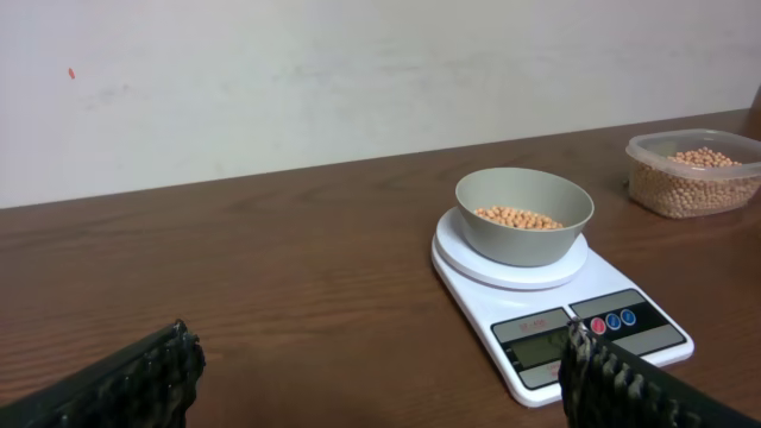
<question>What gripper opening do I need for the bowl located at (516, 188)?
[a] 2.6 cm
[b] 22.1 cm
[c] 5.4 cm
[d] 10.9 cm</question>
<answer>[d]</answer>
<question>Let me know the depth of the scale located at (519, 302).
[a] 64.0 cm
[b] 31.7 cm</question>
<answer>[b]</answer>
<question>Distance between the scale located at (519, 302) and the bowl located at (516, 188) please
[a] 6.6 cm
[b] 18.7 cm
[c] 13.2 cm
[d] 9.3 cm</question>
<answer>[c]</answer>
